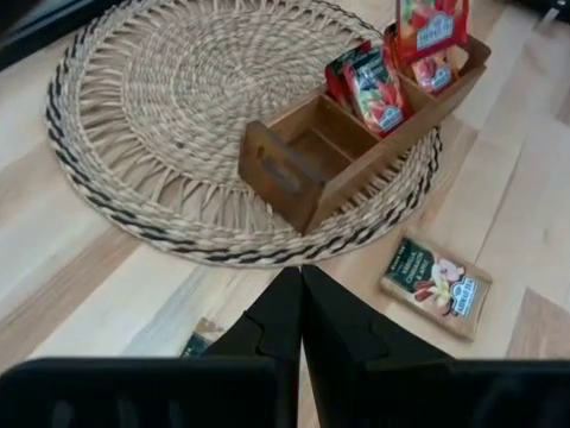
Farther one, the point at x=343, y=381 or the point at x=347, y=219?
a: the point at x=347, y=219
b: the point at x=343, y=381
a
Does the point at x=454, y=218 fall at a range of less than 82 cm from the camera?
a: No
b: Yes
b
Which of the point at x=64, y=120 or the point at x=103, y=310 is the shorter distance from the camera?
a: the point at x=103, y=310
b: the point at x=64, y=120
a
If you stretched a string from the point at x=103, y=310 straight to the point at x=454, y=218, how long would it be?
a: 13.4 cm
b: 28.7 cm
b
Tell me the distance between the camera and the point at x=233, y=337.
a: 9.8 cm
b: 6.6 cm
b
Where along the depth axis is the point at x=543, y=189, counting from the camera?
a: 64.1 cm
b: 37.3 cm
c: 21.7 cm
b
